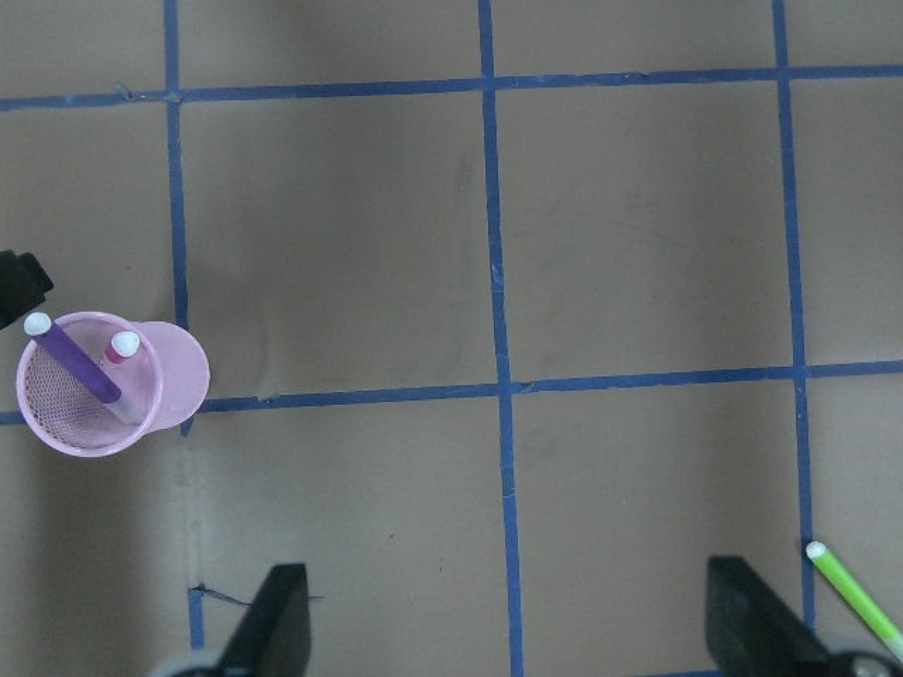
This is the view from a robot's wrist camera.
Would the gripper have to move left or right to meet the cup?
left
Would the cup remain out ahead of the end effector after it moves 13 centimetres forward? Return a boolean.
true
